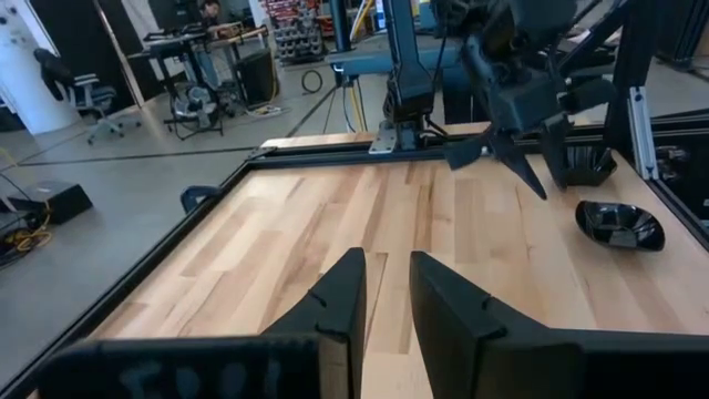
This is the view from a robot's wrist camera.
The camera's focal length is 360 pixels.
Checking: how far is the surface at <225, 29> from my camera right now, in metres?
4.269 metres
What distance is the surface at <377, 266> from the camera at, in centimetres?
47.0 centimetres
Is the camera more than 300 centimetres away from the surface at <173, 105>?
yes
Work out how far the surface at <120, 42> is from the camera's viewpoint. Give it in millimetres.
4442 millimetres
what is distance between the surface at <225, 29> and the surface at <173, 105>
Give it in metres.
1.108 metres
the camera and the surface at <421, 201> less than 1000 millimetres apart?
yes
